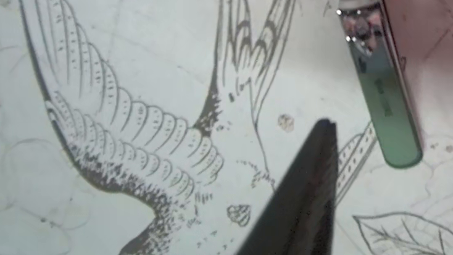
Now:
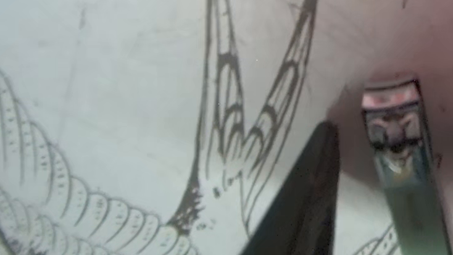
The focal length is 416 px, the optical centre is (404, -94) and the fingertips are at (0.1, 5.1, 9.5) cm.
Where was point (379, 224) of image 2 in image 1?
[360, 120]
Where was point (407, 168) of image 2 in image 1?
[375, 54]
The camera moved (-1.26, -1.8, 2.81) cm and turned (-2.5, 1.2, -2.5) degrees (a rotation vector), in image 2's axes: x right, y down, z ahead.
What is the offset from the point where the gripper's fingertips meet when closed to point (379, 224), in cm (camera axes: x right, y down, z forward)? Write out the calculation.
Same point in image 1: (360, 120)
Lens distortion: small
Corrected for the turn = (360, 120) rotated by (2.5, -1.2, 2.5) degrees = (343, 96)
Shift in y = 96 - 224 = -128 px
Pixels from centre = 96 - (-94) = 190 px
Depth = (focal length · move down - pixels from centre · move ahead) / shift = (416 · (-1.8) - 190 · 2.81) / (-128) = (-748.8 - 533.9) / (-128) = -1282.7 / (-128) = 10.0 cm
Right of the camera ≈ -0.6 cm
Down from the camera ≈ 7.2 cm
From the fingertips = (right, down, depth) - fingertips = (-0.6, 7.2, 10.0) - (0.1, 5.1, 9.5) = (-0.7, 2.1, 0.5) cm
If I closed now, would that point be between the fingertips? no
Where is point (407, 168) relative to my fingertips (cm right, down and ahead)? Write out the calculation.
Same point in image 1: (375, 54)
Lens distortion: small
Corrected for the turn = (375, 54) rotated by (2.5, -1.2, 2.5) degrees = (361, 33)
Shift in y = 33 - 168 = -135 px
Pixels from centre = 33 - (-94) = 127 px
Depth = (focal length · move down - pixels from centre · move ahead) / shift = (416 · (-1.8) - 127 · 2.81) / (-135) = (-748.8 - 356.87) / (-135) = -1105.67 / (-135) = 8.2 cm
Right of the camera ≈ 0.1 cm
Down from the camera ≈ 4.8 cm
From the fingertips = (right, down, depth) - fingertips = (0.1, 4.8, 8.2) - (0.1, 5.1, 9.5) = (0.0, -0.3, -1.3) cm
If I closed now, would that point be between the fingertips? yes
